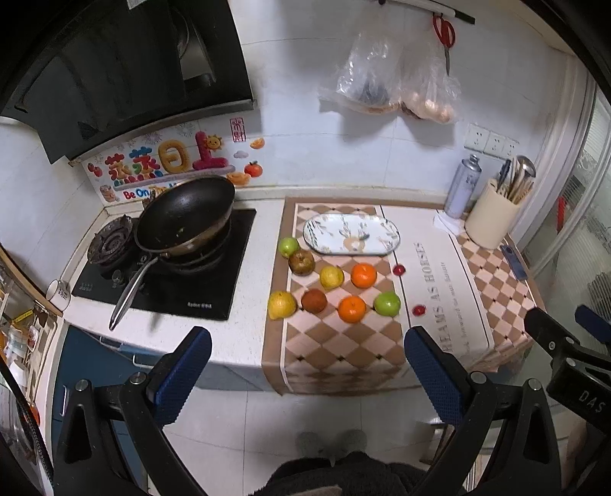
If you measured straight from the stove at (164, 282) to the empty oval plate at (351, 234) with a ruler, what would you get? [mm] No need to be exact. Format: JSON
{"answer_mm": 558}
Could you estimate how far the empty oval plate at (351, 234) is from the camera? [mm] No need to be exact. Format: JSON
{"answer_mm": 667}
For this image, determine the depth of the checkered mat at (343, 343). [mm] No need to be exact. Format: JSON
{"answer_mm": 470}
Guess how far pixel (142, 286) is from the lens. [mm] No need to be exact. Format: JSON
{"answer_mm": 562}
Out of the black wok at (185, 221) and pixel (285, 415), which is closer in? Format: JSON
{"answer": "black wok at (185, 221)"}
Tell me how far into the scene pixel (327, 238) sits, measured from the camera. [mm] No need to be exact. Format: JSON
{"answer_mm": 656}
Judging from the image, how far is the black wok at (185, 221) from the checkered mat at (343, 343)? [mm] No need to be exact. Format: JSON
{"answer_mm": 566}
